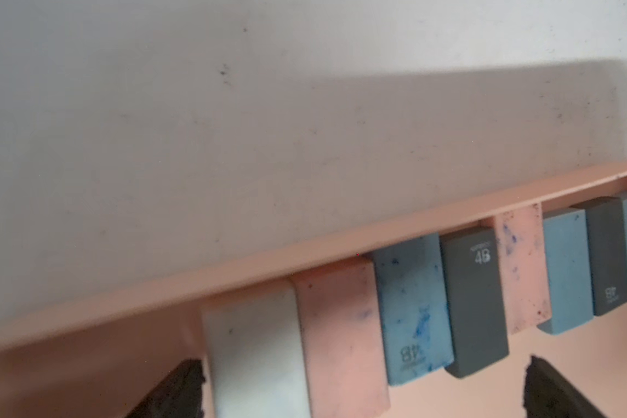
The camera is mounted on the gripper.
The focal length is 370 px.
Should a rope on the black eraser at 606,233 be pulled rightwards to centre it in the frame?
No
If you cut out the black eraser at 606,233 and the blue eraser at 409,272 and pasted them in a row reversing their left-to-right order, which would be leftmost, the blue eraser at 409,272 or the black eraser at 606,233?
The black eraser
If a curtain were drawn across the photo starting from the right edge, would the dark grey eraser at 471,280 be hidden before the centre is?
Yes
